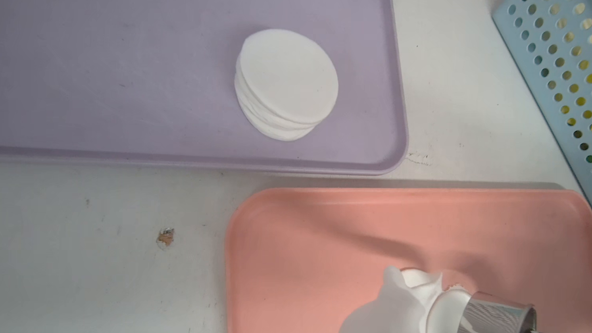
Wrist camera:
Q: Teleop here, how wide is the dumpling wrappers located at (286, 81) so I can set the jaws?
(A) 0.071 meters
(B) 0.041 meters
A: A
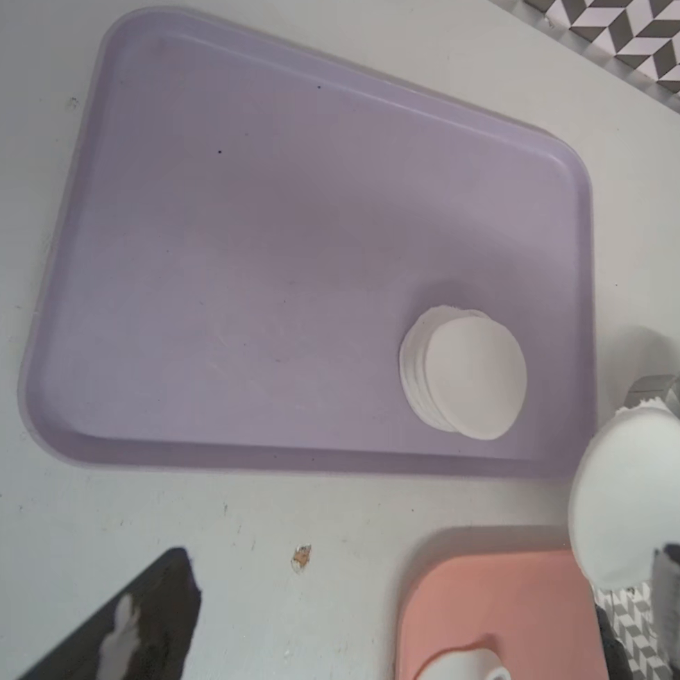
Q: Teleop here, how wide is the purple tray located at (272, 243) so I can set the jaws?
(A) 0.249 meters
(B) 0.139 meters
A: A
